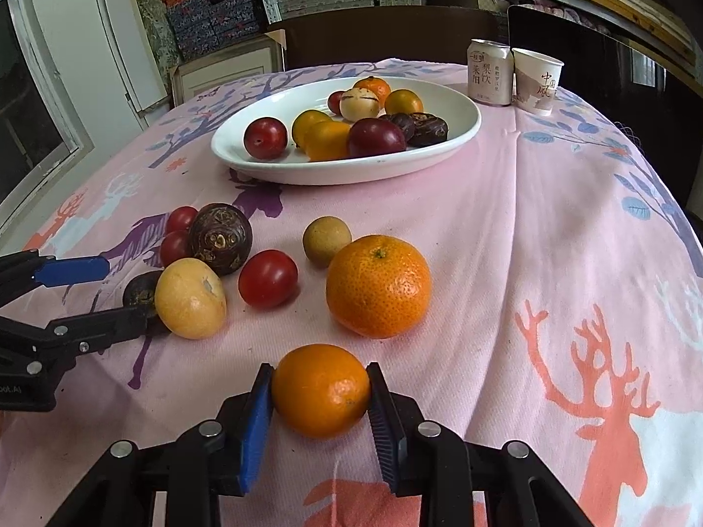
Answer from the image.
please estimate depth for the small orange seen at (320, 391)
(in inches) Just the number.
3.9

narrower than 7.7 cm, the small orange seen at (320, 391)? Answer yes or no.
Yes

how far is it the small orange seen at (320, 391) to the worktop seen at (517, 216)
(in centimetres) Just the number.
17.3

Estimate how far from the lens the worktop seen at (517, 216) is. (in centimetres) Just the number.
16.9

